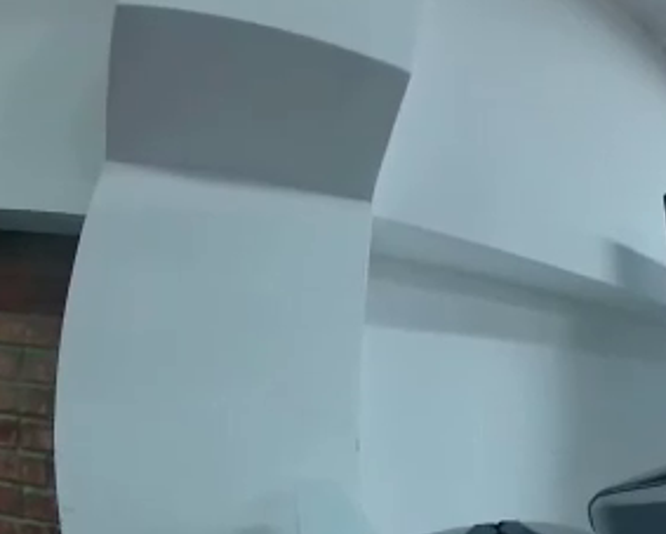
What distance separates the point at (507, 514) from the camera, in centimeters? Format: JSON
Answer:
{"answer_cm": 62.4}
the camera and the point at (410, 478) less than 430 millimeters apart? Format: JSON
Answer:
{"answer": false}
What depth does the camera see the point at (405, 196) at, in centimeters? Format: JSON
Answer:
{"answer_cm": 65.3}
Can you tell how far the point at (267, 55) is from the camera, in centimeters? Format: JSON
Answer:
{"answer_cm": 49.3}
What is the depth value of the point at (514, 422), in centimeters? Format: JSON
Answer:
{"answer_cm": 70.3}
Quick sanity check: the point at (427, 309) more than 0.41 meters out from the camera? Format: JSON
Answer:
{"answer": true}
